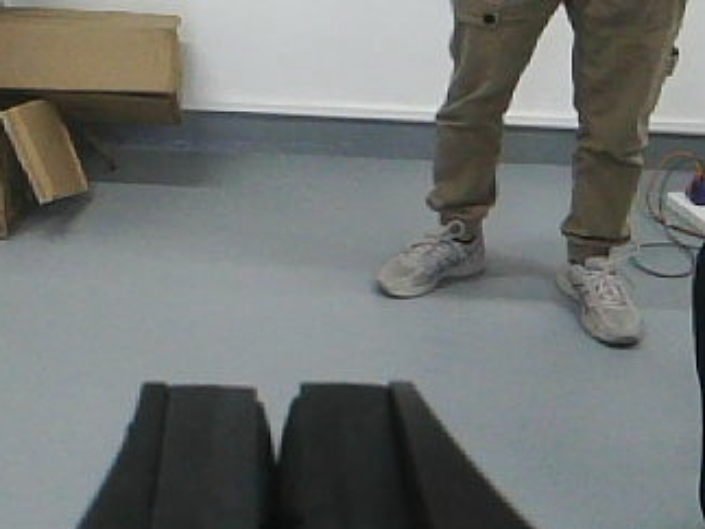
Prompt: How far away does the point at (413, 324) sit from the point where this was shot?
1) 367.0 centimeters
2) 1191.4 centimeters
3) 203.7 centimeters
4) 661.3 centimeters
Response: 3)

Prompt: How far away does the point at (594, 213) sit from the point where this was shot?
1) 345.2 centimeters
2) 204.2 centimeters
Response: 2)

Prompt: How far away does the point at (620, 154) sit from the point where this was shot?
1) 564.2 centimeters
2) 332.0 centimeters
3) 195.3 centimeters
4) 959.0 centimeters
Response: 3)

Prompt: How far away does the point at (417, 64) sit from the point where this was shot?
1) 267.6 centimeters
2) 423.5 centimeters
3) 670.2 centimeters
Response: 1)

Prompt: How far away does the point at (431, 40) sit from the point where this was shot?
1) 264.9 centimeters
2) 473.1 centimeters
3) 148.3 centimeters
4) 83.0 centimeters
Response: 1)

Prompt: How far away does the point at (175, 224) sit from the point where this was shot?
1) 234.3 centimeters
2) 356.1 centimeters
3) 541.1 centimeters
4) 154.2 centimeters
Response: 1)

